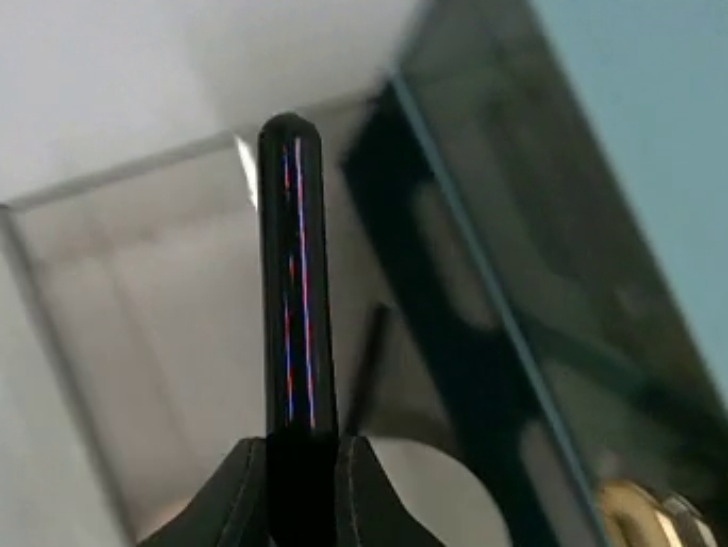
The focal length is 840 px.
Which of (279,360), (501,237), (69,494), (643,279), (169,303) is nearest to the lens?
(279,360)

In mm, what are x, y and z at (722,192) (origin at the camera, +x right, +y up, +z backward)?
(84, 19, -201)

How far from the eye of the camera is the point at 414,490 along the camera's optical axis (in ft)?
0.99

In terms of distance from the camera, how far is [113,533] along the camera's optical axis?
292mm

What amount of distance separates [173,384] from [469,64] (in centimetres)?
16.0

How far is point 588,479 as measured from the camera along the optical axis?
247mm

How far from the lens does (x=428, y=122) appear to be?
0.27 m

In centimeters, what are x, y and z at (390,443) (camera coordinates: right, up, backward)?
(1.0, -6.3, -30.6)

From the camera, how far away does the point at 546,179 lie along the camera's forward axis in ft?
0.73

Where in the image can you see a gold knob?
(663,537)

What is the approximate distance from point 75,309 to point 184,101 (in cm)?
9.7

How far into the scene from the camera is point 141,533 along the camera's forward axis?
0.29 metres

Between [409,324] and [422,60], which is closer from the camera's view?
[422,60]

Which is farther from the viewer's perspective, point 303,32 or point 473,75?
point 303,32

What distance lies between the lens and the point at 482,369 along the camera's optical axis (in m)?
0.34

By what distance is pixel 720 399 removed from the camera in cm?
18.6

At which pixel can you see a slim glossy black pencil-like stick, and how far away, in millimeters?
(294, 277), 137 millimeters

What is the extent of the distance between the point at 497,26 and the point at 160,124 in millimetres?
169

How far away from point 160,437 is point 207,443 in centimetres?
1.7
